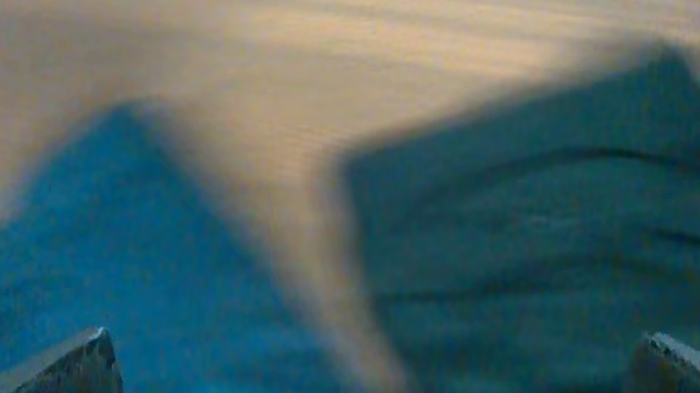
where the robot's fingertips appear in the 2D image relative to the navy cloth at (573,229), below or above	Below
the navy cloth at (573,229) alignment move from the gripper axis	Right 138 mm and down 132 mm
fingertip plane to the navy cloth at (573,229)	254 mm
